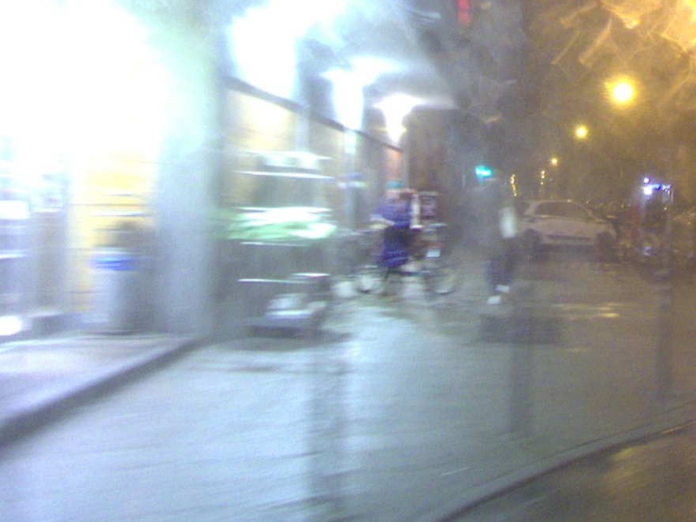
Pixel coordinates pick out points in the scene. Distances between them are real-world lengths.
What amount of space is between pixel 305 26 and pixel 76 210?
423 centimetres

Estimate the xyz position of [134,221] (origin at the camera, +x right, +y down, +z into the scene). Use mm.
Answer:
(-1862, -348, 7310)

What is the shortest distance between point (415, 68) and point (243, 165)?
6.28 meters

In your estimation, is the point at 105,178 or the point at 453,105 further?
the point at 453,105

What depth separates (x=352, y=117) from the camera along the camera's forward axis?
1296 centimetres

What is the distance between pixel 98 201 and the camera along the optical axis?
6.96m

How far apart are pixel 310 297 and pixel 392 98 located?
9.43 metres

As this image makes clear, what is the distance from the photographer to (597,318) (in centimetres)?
896

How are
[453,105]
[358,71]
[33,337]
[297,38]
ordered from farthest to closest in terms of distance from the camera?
[453,105], [358,71], [297,38], [33,337]

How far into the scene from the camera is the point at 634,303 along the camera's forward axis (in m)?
10.4

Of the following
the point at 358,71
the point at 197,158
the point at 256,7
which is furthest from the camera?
the point at 358,71

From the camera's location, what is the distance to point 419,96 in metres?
17.3

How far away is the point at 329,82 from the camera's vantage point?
1158 centimetres

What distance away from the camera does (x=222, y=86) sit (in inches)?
288

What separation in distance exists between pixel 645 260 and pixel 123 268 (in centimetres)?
1506

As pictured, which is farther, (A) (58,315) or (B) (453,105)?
(B) (453,105)

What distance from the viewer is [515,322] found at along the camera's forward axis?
28.3 ft

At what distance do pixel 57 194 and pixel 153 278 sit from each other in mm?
1061

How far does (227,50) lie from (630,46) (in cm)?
7548

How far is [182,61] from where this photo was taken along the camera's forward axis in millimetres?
7122

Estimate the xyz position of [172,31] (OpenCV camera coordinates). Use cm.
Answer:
(-152, -194, 707)

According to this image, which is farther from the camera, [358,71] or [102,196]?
[358,71]

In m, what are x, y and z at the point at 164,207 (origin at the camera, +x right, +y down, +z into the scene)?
(-1.58, -0.46, 7.20)
